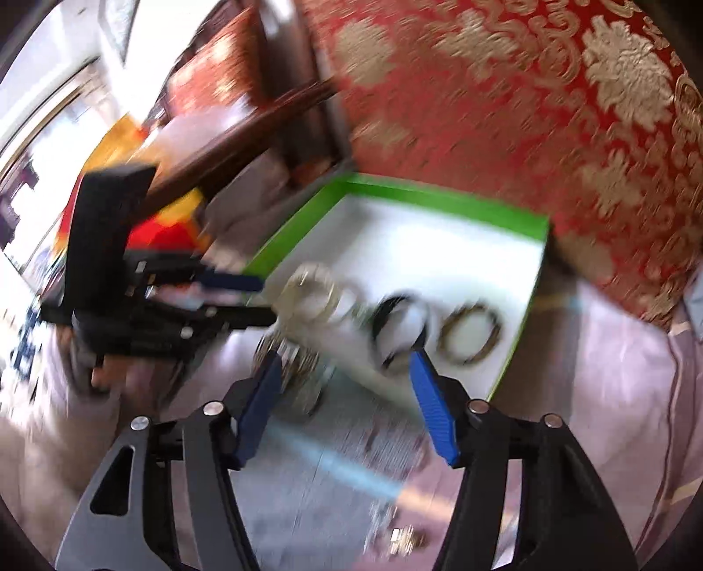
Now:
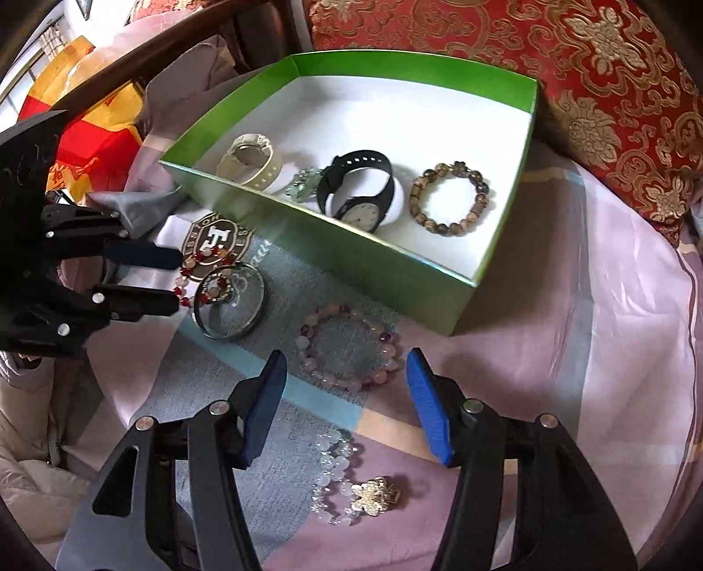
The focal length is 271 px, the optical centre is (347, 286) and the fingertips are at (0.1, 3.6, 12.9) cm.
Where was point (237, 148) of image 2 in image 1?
[301, 277]
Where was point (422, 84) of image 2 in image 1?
[453, 216]
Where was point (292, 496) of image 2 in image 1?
[350, 546]
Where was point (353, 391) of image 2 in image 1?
[395, 476]
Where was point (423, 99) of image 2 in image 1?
[454, 233]
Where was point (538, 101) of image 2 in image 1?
[548, 237]
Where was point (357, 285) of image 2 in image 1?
[401, 409]
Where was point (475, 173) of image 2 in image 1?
[493, 308]
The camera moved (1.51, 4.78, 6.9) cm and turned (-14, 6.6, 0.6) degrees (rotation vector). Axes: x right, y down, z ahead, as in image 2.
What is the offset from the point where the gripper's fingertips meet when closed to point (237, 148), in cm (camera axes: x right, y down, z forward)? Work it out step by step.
In image 1: (301, 277)
Lens distortion: too large to triangulate
Depth by eye ≈ 21.2 cm
Right of the camera ≈ -10.2 cm
Down from the camera ≈ -12.8 cm
From the fingertips = (right, down, depth) - fingertips = (-10.2, -12.8, 21.2) - (0.1, 3.6, 12.9) = (-10.3, -16.4, 8.3) cm
If I closed now, would that point be between the fingertips? no
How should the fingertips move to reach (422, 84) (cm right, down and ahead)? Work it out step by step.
In image 1: (453, 216)
Lens distortion: too large to triangulate
Depth by eye ≈ 19.4 cm
Right of the camera ≈ 7.1 cm
Down from the camera ≈ -19.0 cm
From the fingertips = (right, down, depth) - fingertips = (7.1, -19.0, 19.4) - (0.1, 3.6, 12.9) = (7.0, -22.6, 6.5) cm
If I closed now, would that point be between the fingertips? no
